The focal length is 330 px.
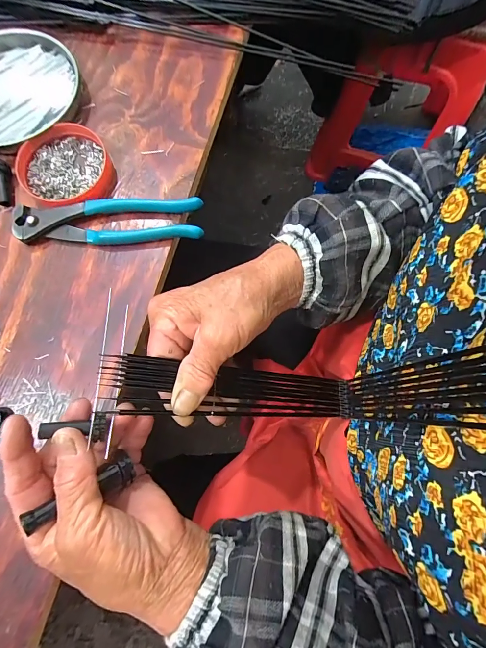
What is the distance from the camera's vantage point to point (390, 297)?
0.255 metres

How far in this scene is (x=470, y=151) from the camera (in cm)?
24.7

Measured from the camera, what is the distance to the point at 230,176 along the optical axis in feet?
3.735

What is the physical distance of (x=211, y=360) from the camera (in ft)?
0.688

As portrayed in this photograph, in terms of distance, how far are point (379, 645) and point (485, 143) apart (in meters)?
0.333

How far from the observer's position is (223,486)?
0.430m

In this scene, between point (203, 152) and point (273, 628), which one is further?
point (203, 152)

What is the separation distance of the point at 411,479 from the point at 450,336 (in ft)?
0.266

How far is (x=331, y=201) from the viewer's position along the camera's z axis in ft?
0.773

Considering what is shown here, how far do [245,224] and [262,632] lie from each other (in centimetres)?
109.0

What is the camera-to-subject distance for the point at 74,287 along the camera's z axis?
0.939 feet

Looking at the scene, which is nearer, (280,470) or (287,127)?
(280,470)

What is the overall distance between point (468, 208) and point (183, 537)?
0.273 meters

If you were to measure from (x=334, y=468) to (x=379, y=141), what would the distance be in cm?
126.9

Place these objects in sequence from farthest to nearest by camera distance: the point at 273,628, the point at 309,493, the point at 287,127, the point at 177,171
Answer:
the point at 287,127 → the point at 309,493 → the point at 177,171 → the point at 273,628

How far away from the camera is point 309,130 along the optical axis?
1252 mm

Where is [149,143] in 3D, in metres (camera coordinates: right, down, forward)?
(-0.091, -0.176, 0.319)

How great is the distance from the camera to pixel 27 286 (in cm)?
28.7

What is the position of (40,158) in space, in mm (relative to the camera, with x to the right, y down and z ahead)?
(-191, -157, 309)

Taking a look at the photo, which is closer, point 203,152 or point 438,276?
point 438,276

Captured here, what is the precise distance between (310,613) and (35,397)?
0.824ft

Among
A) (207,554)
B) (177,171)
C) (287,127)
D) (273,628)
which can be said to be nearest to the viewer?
(273,628)

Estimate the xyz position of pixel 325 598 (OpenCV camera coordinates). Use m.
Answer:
(0.057, 0.189, 0.226)
